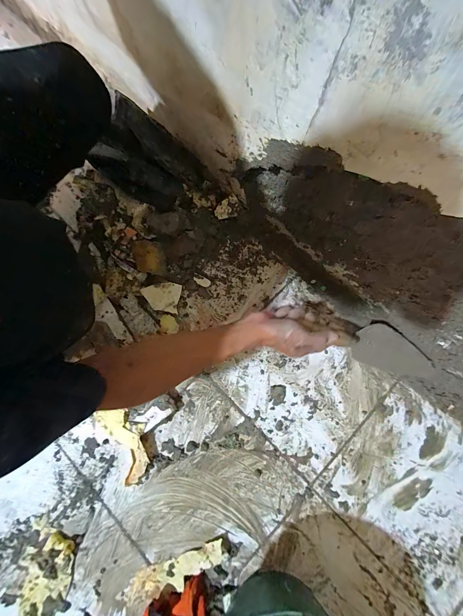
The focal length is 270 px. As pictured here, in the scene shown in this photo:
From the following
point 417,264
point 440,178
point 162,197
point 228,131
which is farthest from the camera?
point 162,197

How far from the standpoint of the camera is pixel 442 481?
50.5 centimetres

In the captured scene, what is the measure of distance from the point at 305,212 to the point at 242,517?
0.575m

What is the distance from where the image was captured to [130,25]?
43.4 centimetres

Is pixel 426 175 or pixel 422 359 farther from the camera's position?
pixel 422 359

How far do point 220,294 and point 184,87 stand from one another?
1.232 ft

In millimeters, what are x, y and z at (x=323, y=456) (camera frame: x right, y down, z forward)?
(180, 290, 519)

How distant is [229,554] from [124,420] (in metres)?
0.304

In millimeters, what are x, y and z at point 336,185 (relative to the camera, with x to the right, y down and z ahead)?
(143, -168, 362)

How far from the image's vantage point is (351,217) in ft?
1.280

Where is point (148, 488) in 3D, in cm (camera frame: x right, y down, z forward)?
(-15.8, 34.5, 50.8)

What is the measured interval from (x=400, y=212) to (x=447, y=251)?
0.072m

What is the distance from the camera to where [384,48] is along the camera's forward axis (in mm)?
211

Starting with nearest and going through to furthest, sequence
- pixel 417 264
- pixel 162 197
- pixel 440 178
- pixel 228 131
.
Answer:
pixel 440 178
pixel 417 264
pixel 228 131
pixel 162 197

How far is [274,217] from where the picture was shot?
1.878 feet

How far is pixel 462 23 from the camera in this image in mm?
173

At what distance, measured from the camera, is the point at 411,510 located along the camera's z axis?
19.52 inches

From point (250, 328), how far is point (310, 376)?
0.680 feet

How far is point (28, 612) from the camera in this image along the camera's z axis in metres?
0.463

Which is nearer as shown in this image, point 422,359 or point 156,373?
point 156,373

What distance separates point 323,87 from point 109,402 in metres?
0.458

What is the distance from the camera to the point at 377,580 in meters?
0.470

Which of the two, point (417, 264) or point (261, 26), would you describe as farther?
point (417, 264)
